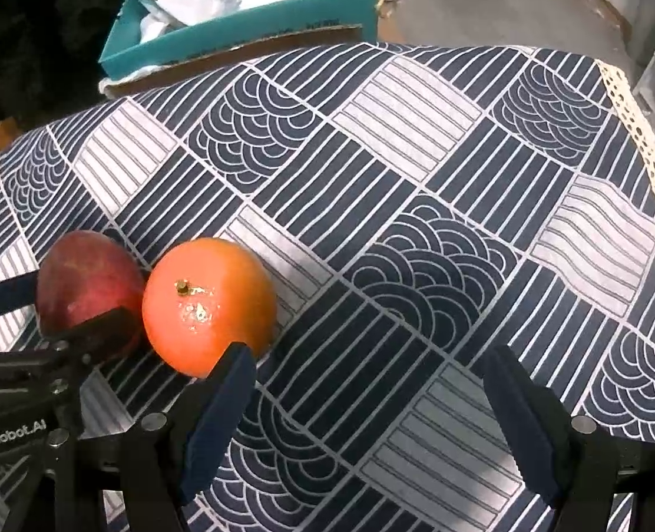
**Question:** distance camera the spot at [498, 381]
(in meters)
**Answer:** 0.094 m

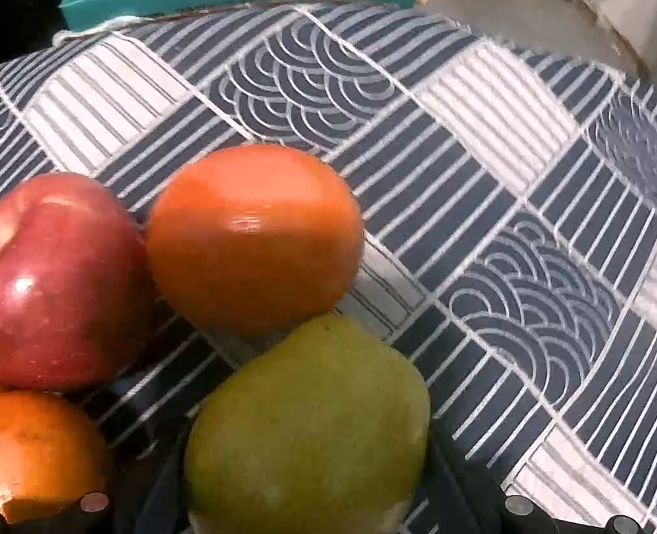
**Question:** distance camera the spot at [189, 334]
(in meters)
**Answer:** 0.140 m

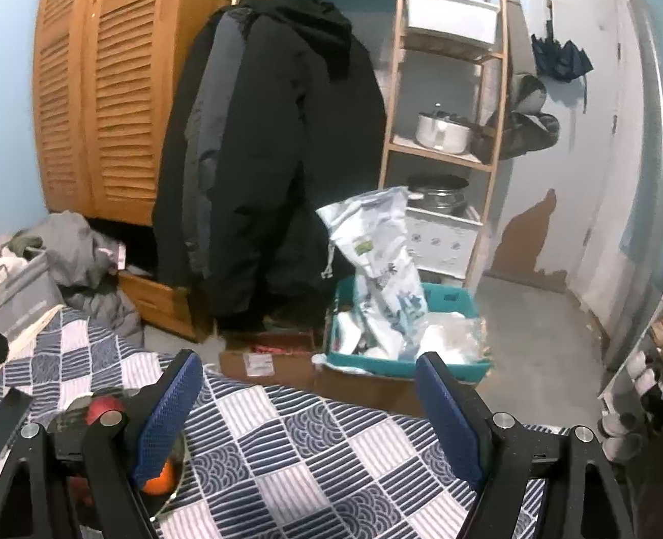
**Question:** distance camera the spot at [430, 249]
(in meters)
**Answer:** 0.812 m

